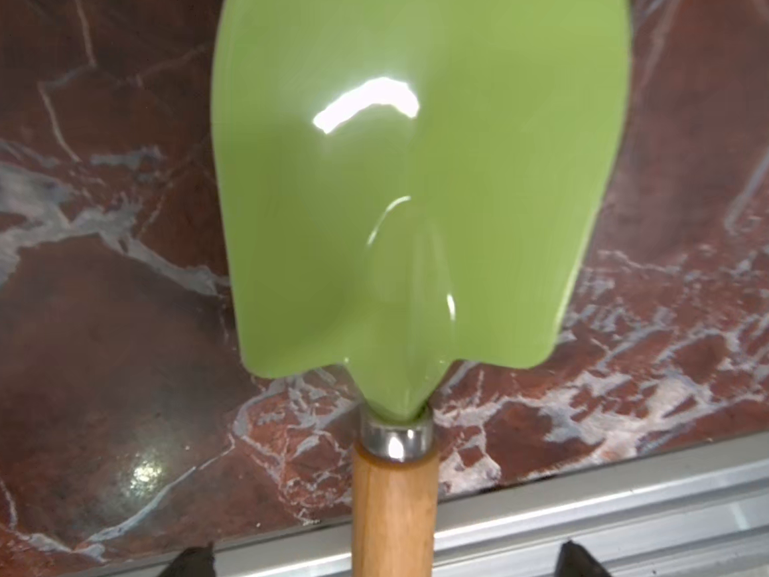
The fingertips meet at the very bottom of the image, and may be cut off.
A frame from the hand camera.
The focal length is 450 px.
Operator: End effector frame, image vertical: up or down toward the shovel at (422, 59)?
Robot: Up
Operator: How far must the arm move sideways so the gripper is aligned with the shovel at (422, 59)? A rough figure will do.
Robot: 6 mm right
